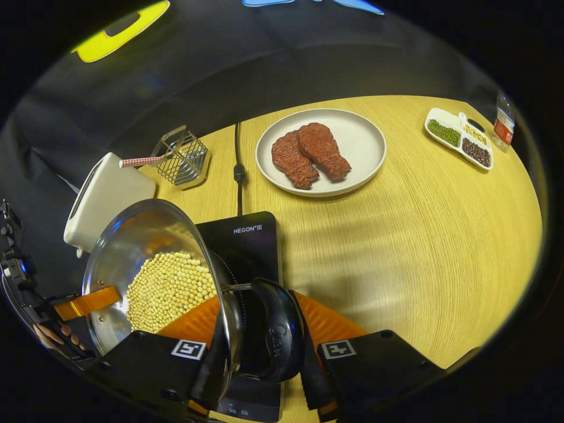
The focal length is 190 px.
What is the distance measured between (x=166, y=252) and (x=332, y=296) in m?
0.20

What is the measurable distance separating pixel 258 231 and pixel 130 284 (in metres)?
0.21

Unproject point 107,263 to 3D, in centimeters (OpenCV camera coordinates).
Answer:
(-24.1, 8.2, 16.9)

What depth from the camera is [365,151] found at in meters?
0.27

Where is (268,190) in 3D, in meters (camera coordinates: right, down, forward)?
(-0.021, -0.037, 0.287)

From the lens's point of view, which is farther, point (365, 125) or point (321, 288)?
point (365, 125)

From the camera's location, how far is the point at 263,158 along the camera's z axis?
295 mm

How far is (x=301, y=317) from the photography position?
0.09 m

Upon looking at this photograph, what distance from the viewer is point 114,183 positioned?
0.819 ft

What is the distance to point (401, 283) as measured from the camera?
16.9 centimetres

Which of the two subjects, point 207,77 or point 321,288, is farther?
point 207,77

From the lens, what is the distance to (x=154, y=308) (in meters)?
0.16

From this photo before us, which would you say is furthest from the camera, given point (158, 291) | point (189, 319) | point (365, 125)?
point (365, 125)

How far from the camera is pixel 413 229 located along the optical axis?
195 mm

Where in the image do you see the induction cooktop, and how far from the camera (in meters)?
(246, 247), 0.187 meters

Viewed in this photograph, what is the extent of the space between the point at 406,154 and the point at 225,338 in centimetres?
34.9

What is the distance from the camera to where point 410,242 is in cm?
18.9

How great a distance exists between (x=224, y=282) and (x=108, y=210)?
0.993 feet
